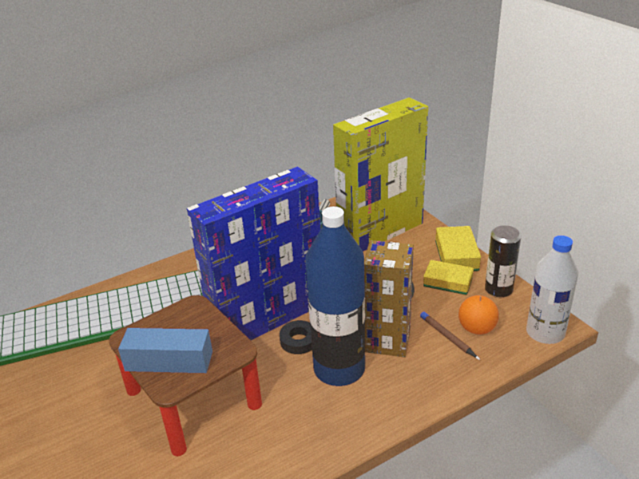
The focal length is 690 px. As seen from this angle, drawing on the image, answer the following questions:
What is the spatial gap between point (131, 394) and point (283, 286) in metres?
0.311

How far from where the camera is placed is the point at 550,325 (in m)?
1.166

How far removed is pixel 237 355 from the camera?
1.033m

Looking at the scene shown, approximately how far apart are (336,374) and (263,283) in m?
0.200

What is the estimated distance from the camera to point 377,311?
1.133 metres

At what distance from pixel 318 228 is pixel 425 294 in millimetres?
263

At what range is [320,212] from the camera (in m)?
1.383

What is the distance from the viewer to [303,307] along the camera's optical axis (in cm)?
127.2

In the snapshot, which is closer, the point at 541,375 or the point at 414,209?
the point at 414,209

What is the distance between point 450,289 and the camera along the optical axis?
1.311 meters

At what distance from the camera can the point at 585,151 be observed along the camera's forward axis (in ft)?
5.078

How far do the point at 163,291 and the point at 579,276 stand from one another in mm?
1008

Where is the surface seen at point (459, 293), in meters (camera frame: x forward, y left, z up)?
(1.307, -0.265, -0.102)

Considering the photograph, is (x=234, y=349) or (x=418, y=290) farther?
(x=418, y=290)

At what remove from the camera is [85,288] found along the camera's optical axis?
137.5 centimetres

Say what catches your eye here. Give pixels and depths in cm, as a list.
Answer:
- block [166, 350]: 98.5 cm
- bottle [336, 302]: 103.0 cm
- keyboard [88, 317]: 128.2 cm

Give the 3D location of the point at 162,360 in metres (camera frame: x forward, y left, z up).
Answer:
(0.998, 0.227, -0.175)

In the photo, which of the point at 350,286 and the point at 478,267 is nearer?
the point at 350,286
